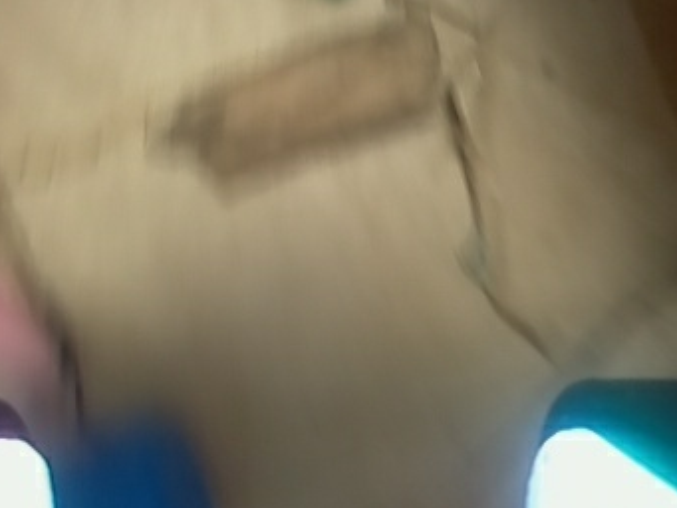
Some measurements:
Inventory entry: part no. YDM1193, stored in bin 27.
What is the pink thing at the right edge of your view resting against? The pink thing is at the left edge of my view, not the right, and it's too blurry to tell what it rests against.
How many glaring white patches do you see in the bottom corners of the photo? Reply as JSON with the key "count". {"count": 2}
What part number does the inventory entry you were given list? YDM1193
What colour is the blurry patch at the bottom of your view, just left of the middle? That blurry patch is blue.
camera to the point at (294,163) distance pls ~159 mm
